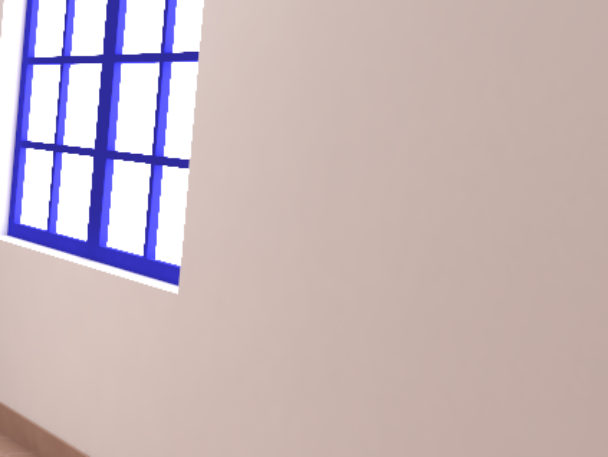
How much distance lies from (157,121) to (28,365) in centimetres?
117

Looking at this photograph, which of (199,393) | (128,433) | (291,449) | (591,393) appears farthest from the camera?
(128,433)

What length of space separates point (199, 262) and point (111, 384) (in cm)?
69

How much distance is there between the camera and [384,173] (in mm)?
2942

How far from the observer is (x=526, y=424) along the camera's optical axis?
251 centimetres

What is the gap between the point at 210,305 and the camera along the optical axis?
361cm

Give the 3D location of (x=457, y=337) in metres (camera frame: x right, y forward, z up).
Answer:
(0.33, 2.70, -0.23)

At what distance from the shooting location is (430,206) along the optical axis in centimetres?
279

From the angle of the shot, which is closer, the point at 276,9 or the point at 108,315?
the point at 276,9

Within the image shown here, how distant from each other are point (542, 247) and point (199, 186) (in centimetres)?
144

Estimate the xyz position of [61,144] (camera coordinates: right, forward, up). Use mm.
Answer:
(-924, 4883, 322)

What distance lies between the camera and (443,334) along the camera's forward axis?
2740mm

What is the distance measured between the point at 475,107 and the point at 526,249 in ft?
1.13

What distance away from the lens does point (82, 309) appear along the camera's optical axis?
14.3 feet

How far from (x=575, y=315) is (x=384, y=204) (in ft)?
2.16

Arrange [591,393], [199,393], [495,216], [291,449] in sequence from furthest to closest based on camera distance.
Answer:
1. [199,393]
2. [291,449]
3. [495,216]
4. [591,393]

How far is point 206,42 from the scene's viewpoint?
3700 millimetres

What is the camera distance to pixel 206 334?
3.62 meters

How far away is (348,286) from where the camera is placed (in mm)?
3046

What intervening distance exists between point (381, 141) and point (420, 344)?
49 centimetres

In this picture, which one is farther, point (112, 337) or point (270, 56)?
point (112, 337)

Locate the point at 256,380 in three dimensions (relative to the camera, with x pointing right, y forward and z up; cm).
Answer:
(-12, 338, -40)
